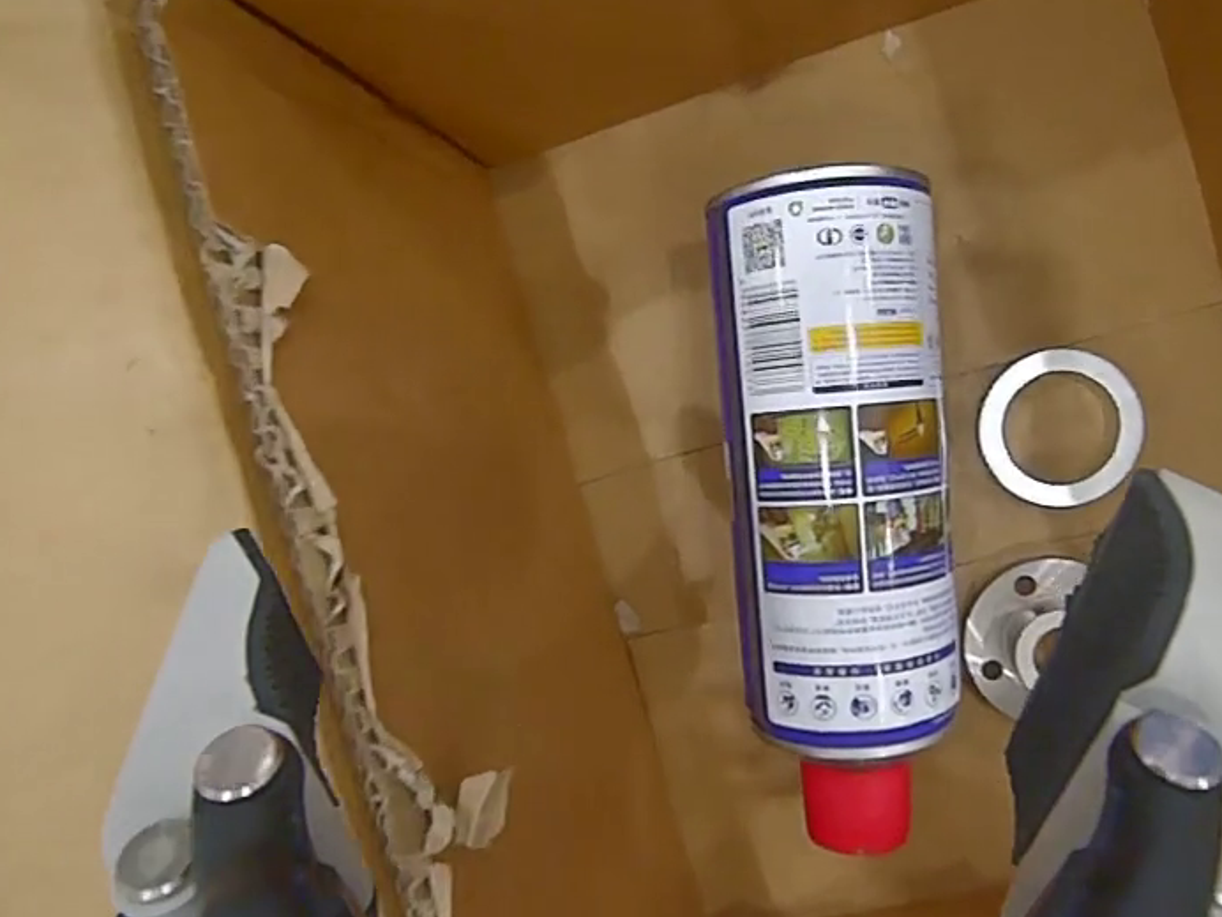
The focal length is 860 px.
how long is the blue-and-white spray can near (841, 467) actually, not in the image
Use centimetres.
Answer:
Around 20 centimetres, longest side.
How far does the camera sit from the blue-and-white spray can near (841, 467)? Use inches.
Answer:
Somewhere near 9 inches.
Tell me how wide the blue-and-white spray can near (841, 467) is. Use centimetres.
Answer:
That'd be about 6 centimetres.
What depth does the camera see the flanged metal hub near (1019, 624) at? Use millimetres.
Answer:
Around 279 millimetres.
